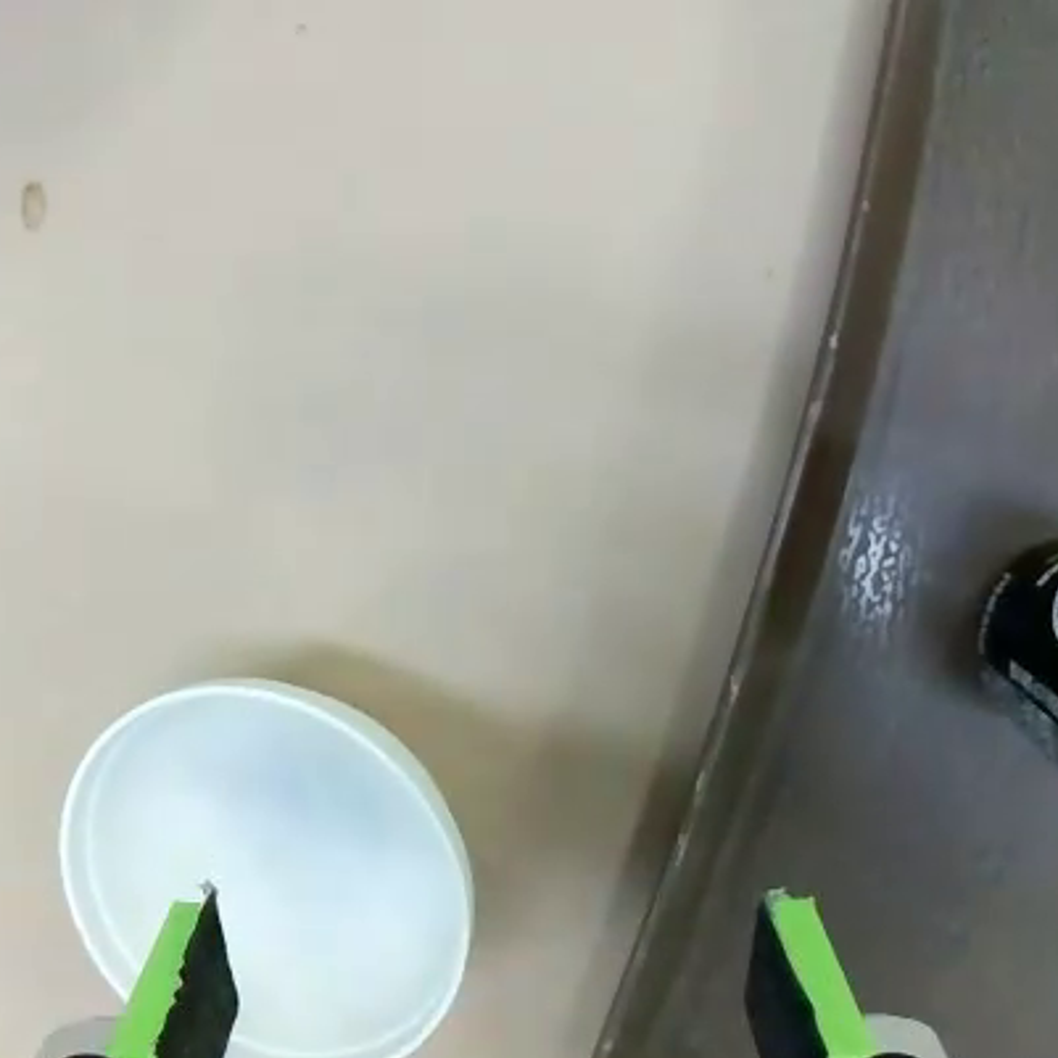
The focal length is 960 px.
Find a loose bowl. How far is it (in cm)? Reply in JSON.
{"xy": [267, 885], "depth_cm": 28.4}
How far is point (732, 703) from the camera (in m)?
0.215
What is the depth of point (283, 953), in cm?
28.9
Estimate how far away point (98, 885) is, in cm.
25.4
